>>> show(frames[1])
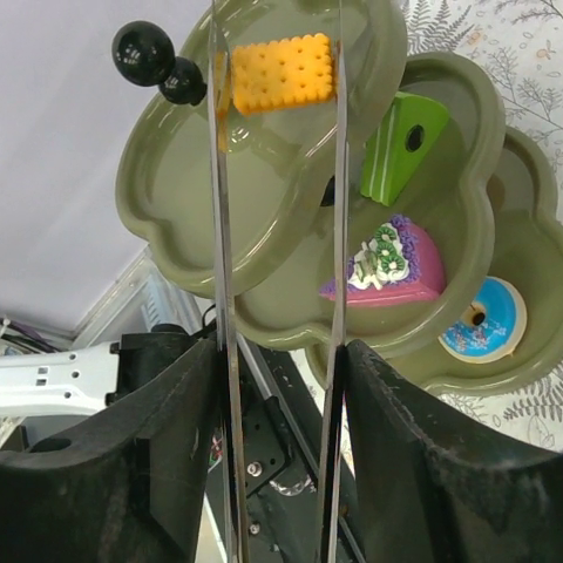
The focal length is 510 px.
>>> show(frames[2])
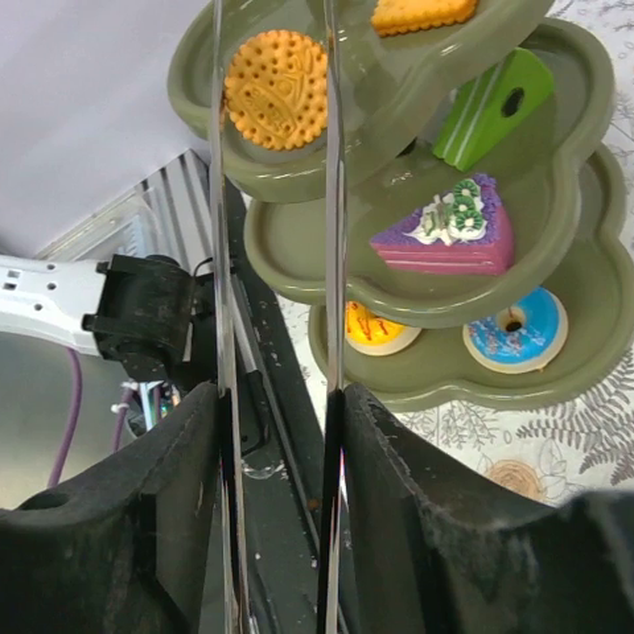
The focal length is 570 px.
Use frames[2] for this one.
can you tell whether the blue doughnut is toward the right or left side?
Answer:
Right.
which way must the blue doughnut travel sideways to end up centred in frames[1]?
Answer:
Left.
